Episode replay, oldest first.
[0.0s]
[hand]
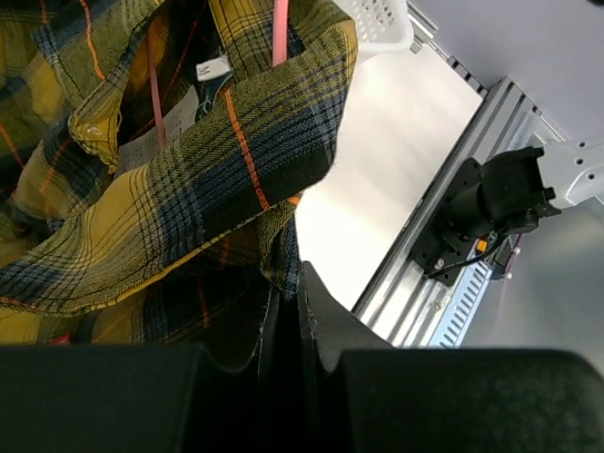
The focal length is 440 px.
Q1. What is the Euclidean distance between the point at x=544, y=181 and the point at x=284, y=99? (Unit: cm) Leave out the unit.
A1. 42.4

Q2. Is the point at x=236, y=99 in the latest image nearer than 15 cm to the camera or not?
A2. Yes.

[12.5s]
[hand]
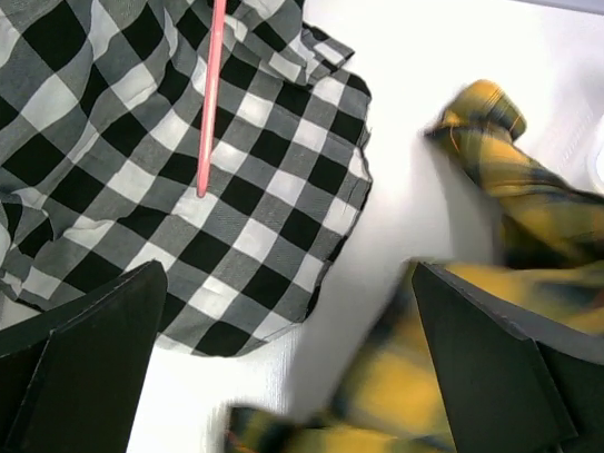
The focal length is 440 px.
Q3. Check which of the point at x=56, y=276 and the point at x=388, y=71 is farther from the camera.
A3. point at x=388, y=71

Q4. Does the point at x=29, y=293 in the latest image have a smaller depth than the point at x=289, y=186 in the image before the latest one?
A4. No.

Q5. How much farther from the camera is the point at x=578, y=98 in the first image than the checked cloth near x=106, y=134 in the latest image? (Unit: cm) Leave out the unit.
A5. 26.5

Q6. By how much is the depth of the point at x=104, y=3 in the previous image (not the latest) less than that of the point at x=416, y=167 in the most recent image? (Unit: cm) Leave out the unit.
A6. 38.4

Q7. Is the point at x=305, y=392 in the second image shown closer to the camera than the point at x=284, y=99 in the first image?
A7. No.

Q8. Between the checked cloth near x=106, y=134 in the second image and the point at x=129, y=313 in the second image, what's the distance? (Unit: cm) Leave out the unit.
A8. 37.4

